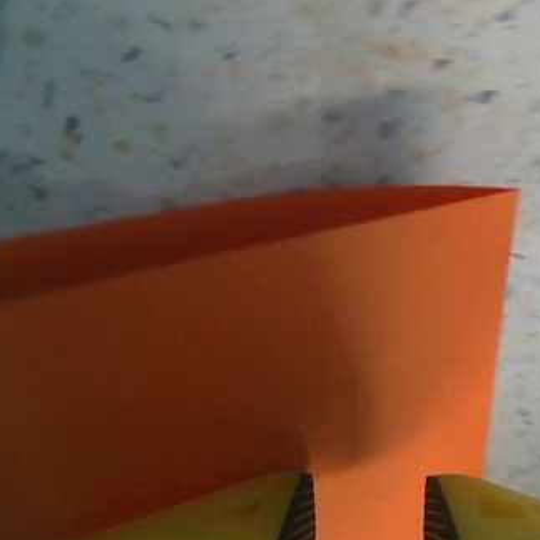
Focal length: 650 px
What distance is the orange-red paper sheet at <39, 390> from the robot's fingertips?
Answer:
4.8 cm.
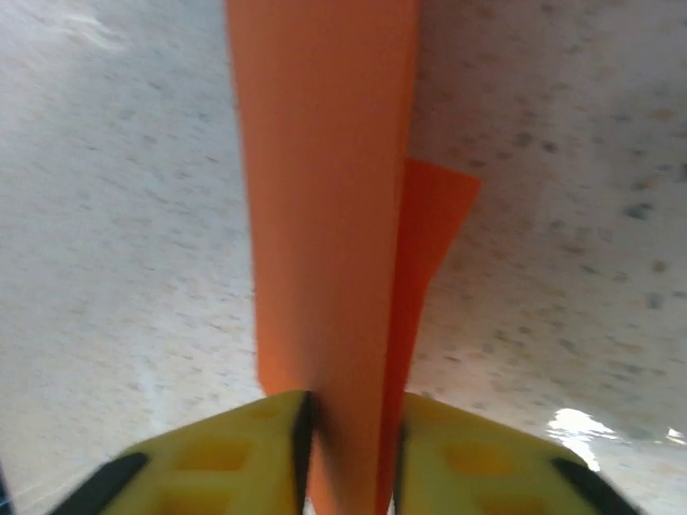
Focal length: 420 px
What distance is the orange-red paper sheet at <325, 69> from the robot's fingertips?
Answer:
8.0 cm.
